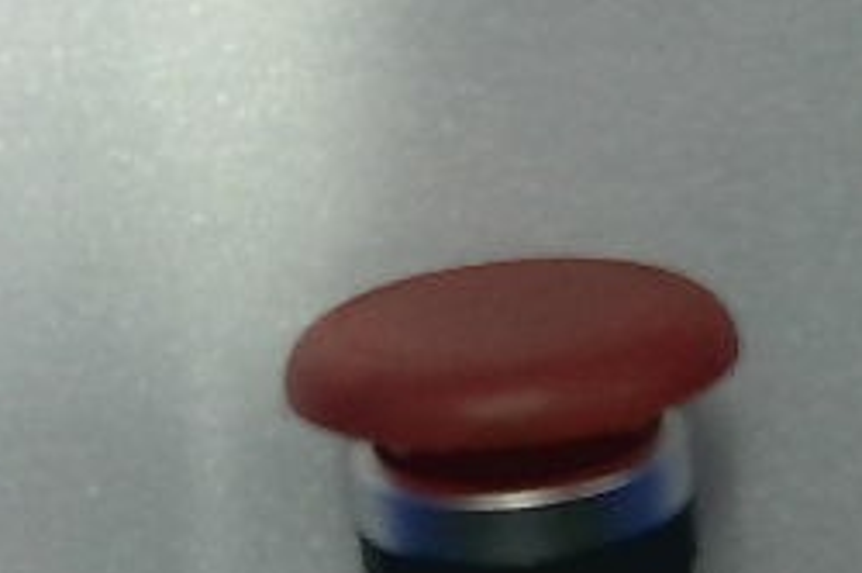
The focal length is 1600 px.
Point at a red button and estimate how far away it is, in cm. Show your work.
Position in the image: (546, 353)
Edges: (291, 393), (731, 325)
Size in the image = sqrt((731 - 291)**2 + (393 - 325)**2) = 445 px
True size ~ 3.7 cm
Distance from the camera = focal length * true size / size in the image = 1600 * 3.7 / 445 = 13.3 cm
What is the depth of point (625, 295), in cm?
13.8
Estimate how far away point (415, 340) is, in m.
0.132
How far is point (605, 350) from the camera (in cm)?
12.8
